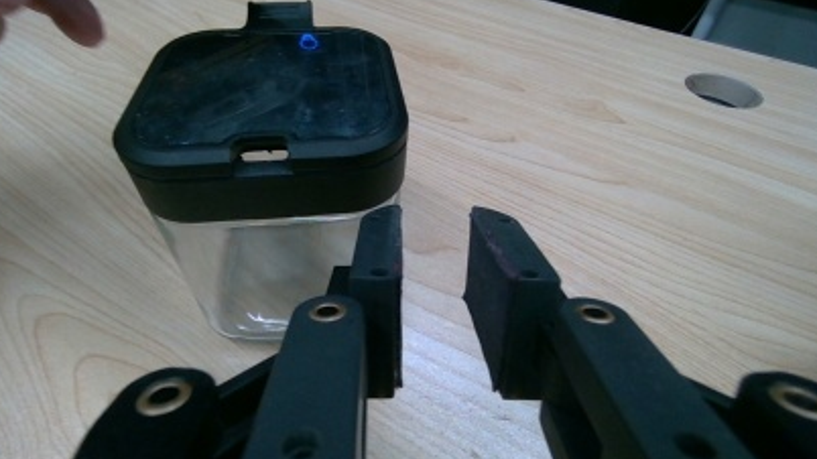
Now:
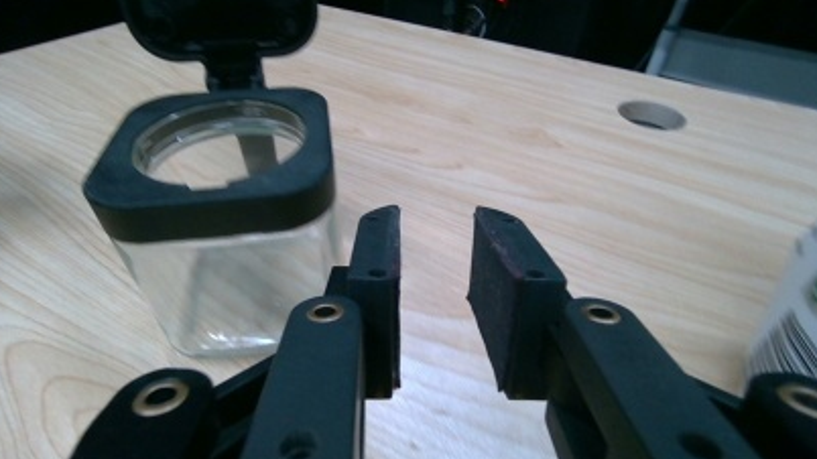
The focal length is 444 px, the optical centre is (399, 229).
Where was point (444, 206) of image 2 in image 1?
[497, 183]
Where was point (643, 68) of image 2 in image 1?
[685, 35]
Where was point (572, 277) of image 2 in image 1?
[642, 271]
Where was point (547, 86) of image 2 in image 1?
[606, 53]
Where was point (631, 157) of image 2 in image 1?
[701, 137]
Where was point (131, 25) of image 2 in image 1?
out of view
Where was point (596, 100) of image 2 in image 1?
[660, 71]
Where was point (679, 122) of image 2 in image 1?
[754, 100]
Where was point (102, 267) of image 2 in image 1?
[132, 234]
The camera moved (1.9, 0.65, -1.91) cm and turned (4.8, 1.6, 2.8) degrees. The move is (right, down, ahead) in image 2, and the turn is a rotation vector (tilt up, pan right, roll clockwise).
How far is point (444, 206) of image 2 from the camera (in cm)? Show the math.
Same point in image 1: (497, 183)
Lens distortion: small
With the camera's turn undone = (497, 183) rotated by (-4.8, -1.6, -2.8) degrees = (482, 216)
Disparity in x = 482 − 444 = 38 px
Pixels from centre = 482 − 399 = 83 px
Depth = (focal length × move right − pixels from centre × move ahead) / disparity = (444 × 1.9 − 83 × (-1.91)) / 38 = (843.6 − (-158.53)) / 38 = 1002.13 / 38 = 26.4 cm
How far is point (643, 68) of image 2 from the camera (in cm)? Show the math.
Same point in image 1: (685, 35)
Lens distortion: small
With the camera's turn undone = (685, 35) rotated by (-4.8, -1.6, -2.8) degrees = (650, 68)
Disparity in x = 650 − 643 = 7 px, too small to triangulate
Depth by eye ≈ 151.8 cm
